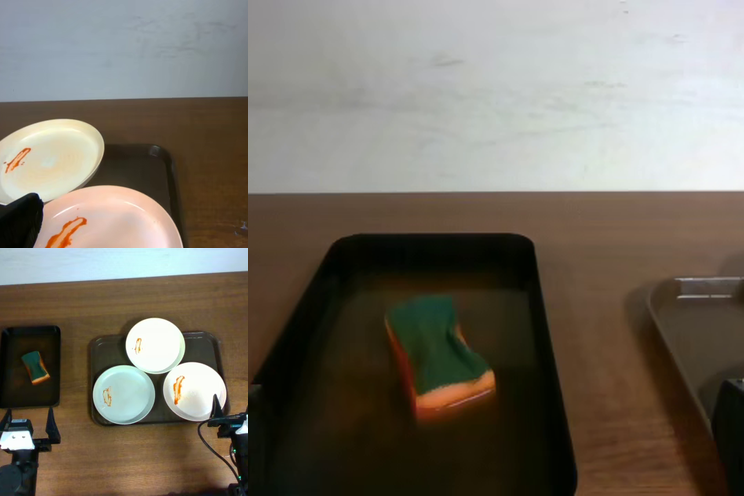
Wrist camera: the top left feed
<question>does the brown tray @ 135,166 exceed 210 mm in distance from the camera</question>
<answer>yes</answer>
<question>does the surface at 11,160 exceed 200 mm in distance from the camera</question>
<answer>yes</answer>
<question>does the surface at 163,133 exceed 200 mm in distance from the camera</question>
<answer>yes</answer>
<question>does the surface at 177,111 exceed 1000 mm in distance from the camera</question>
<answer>no</answer>
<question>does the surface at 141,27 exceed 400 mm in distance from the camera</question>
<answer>yes</answer>
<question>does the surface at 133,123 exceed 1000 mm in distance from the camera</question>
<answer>no</answer>
